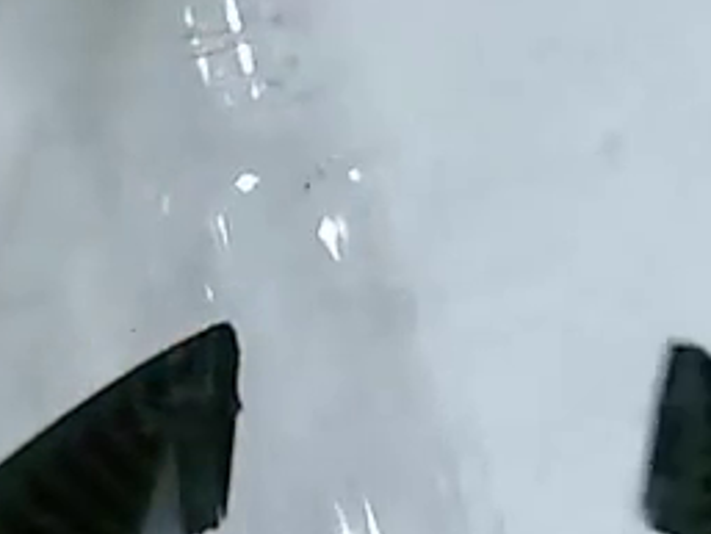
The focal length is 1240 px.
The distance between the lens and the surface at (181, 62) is 8 in.
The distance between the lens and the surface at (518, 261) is 8 in.
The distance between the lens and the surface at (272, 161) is 8 in.
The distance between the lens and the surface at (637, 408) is 8 in.
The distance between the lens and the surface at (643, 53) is 8 in.
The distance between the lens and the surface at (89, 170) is 8 in.
